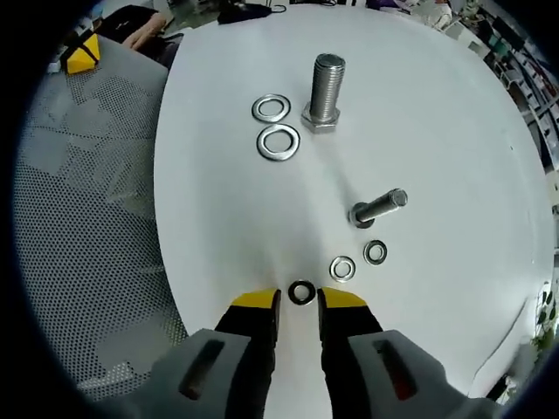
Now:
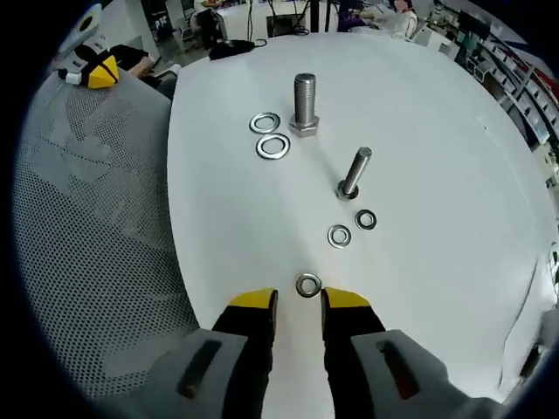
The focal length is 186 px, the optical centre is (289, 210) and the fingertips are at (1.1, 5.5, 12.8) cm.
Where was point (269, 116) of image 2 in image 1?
[278, 99]
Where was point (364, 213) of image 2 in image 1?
[375, 245]
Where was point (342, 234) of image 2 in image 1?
[346, 267]
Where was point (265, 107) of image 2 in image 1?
[274, 88]
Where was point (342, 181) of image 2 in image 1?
[358, 205]
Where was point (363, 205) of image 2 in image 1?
[376, 235]
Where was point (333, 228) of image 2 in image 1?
[337, 259]
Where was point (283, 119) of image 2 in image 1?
[294, 105]
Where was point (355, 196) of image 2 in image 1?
[369, 226]
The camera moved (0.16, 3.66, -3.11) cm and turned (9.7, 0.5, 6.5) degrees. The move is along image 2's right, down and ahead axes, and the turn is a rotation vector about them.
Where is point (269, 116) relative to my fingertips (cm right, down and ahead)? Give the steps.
In image 1: (278, 99)
Lens distortion: too large to triangulate
Depth by eye ≈ 20.3 cm
Right of the camera ≈ -2.5 cm
Down from the camera ≈ -11.3 cm
From the fingertips = (right, down, depth) − fingertips = (-2.5, -11.3, 20.3) − (1.1, 5.5, 12.8) = (-3.6, -16.8, 7.5) cm
Between the fingers? no
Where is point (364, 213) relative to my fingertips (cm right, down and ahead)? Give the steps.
In image 1: (375, 245)
Lens distortion: small
With the camera's turn undone = (375, 245) rotated by (-9.7, -0.5, -6.5) degrees = (382, 268)
Parallax in y = 268 − 213 = 55 px
Pixels from centre = 268 − 210 = 58 px
Depth = (focal length × move down − pixels from centre × move ahead) / parallax = (186 × 3.66 − 58 × (-3.11)) / 55 = (680.76 − (-180.38)) / 55 = 861.14 / 55 = 15.7 cm
Right of the camera ≈ 6.7 cm
Down from the camera ≈ 0.3 cm
From the fingertips = (right, down, depth) − fingertips = (6.7, 0.3, 15.7) − (1.1, 5.5, 12.8) = (5.6, -5.2, 2.9) cm
Between the fingers? no
